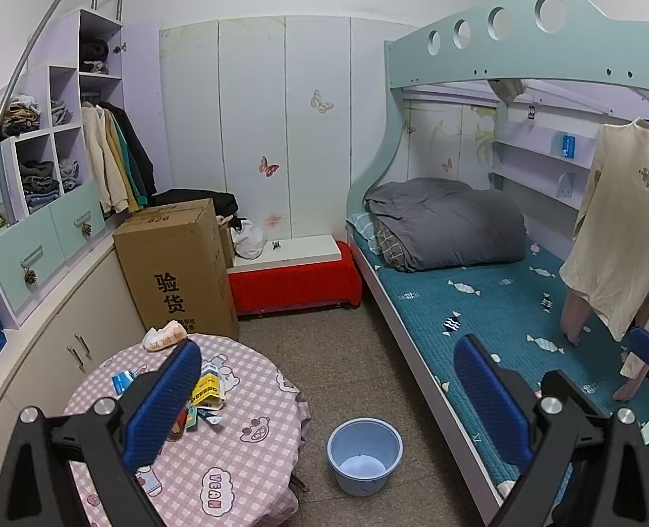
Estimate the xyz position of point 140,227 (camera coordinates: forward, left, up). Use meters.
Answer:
(1.189, 0.811, 0.151)

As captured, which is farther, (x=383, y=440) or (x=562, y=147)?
(x=562, y=147)

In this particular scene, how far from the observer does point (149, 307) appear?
134.8 cm

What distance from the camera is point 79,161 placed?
1.07m

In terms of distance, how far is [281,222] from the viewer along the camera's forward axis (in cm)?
202.1

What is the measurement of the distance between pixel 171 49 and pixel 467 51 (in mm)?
1622

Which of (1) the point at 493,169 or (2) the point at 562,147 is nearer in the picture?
(2) the point at 562,147

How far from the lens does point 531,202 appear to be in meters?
1.78

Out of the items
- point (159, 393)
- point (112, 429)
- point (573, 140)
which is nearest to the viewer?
point (112, 429)

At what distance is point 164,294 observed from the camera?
1326 mm

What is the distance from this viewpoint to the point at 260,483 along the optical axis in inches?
16.30

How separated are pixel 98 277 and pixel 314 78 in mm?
1574

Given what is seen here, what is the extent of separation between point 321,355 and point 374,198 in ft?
3.21

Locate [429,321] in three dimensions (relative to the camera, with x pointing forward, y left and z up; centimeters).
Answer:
(119.5, -42.5, -23.7)

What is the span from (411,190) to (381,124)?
0.47 meters

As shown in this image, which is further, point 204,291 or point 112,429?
point 204,291

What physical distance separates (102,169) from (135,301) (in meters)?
0.66

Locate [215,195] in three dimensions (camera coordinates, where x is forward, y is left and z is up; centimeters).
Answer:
(174.2, 65.1, 40.2)

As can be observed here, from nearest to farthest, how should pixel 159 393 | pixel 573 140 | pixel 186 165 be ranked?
pixel 159 393, pixel 573 140, pixel 186 165

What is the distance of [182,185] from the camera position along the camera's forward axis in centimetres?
178.5

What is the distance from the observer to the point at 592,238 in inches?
26.41

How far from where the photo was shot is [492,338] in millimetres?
1060

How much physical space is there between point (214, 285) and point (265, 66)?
128.7cm
